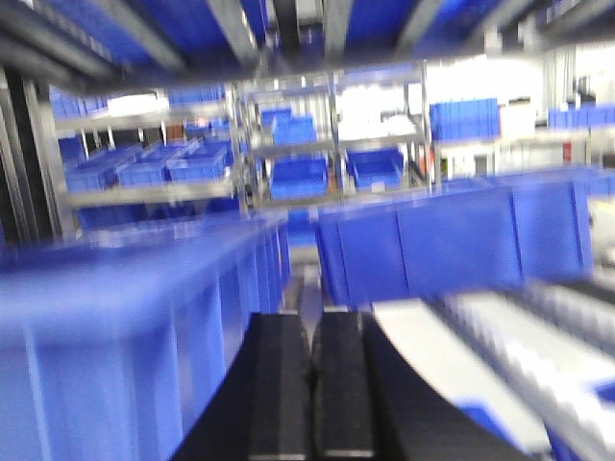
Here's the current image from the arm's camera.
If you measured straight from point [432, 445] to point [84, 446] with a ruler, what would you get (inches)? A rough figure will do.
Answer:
7
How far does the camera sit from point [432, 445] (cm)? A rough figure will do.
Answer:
7
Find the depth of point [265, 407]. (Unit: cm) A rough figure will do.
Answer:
8
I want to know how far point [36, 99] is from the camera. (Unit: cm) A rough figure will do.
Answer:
96
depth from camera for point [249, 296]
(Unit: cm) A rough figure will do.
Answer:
54
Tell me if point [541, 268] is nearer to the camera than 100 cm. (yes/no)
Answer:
Yes
